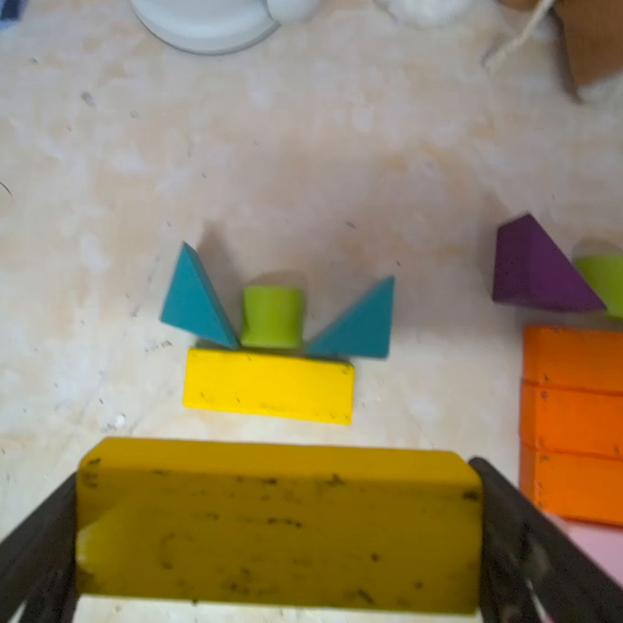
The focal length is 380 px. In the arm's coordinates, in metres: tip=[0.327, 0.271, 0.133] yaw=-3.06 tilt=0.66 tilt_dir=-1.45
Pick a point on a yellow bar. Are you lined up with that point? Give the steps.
Yellow bar: pixel (276, 537)
Where the gripper would land if it went straight down: (265, 496)
Error right in the image: about 0.003 m
Error up in the image: about -0.001 m
Image right, in the arm's axes = (cos(yaw), sin(yaw)) = (cos(-3.06), sin(-3.06)) = (-0.997, -0.082)
Image up, in the arm's axes = (-sin(yaw), cos(yaw)) = (0.082, -0.997)
Move = error right * image right + error up * image up = 0.003 * (-0.997, -0.082) + (-0.001) * (0.082, -0.997) = (-0.003, 0.001) m
New position = tip + move = (0.327, 0.271) + (-0.003, 0.001) = (0.324, 0.272) m
Distance to move = sqrt((-0.003)^2 + 0.001^2) = 0.003 m
Lined up (within 0.02 m)? 0.003 < 0.02, so yes
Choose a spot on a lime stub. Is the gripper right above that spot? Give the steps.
Lime stub: pixel (611, 287)
Where the gripper would land if it went straight down: (265, 496)
Error right in the image: about 0.179 m
Error up in the image: about 0.068 m
Image right, in the arm's axes = (cos(yaw), sin(yaw)) = (cos(-3.06), sin(-3.06)) = (-0.997, -0.082)
Image up, in the arm's axes = (-sin(yaw), cos(yaw)) = (0.082, -0.997)
Move = error right * image right + error up * image up = 0.179 * (-0.997, -0.082) + 0.068 * (0.082, -0.997) = (-0.173, -0.082) m
New position = tip + move = (0.327, 0.271) + (-0.173, -0.082) = (0.154, 0.189) m
Distance to move = sqrt((-0.173)^2 + (-0.082)^2) = 0.191 m
Lined up (within 0.02 m)? 0.191 >= 0.02, so no
